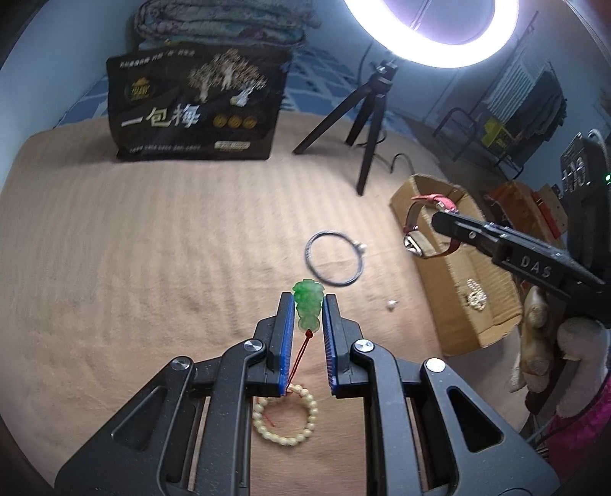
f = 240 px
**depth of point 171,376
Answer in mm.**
Point 171,376 sits about 57 mm away.

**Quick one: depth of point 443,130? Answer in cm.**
The camera is 186.5 cm from point 443,130.

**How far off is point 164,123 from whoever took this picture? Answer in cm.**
23.8 cm or so.

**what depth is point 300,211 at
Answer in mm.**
Point 300,211 sits about 291 mm away.

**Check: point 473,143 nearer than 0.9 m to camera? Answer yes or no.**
no

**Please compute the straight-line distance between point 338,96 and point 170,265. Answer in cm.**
Best guess: 64.4 cm.

